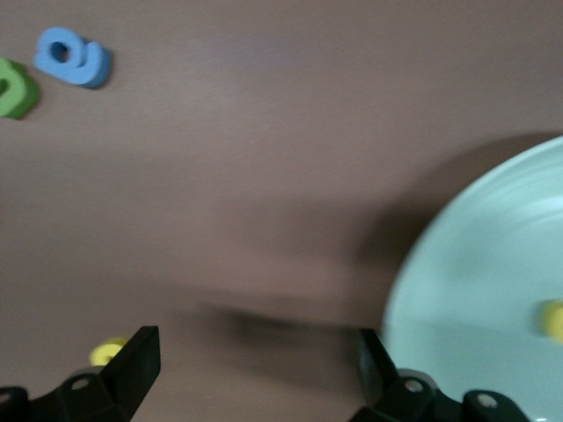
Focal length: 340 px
**Quick one: depth of the blue letter at pixel 72,59?**
17.0 centimeters

**How far apart, point to point, are the spot at 152,237 and the spot at 402,293?**
13.5 centimeters

**Quick one: depth of the green letter at pixel 16,89?**
17.6 centimeters

**Distance of the green plate at pixel 475,289 from the lens?**
17.1 centimeters

**For the spot at 402,293 and the spot at 159,226, whose distance to the camera is larger?**
The spot at 159,226

**Does the spot at 152,237 sit beyond the 10 centimeters mark from the camera? Answer yes or no.**
Yes

**Does the spot at 485,267 appear closer to the camera than the spot at 223,403 in this picture? Answer yes or no.**
Yes

